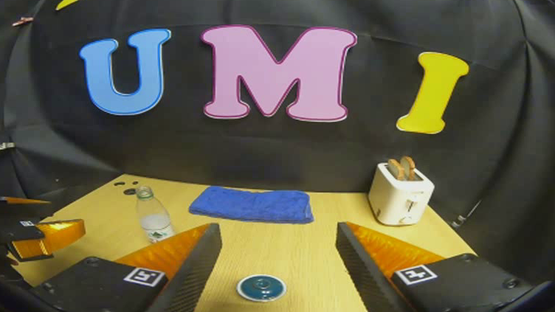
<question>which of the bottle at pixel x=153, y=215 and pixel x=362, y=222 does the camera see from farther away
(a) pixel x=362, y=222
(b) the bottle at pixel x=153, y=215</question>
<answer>a</answer>
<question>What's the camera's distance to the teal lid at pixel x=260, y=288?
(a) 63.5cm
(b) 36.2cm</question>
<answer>b</answer>
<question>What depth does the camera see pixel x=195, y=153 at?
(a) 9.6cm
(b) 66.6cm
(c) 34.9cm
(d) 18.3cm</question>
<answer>b</answer>
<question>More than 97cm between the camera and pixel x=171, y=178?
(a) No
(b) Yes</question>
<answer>a</answer>
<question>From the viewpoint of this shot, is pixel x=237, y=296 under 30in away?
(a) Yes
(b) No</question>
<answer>a</answer>
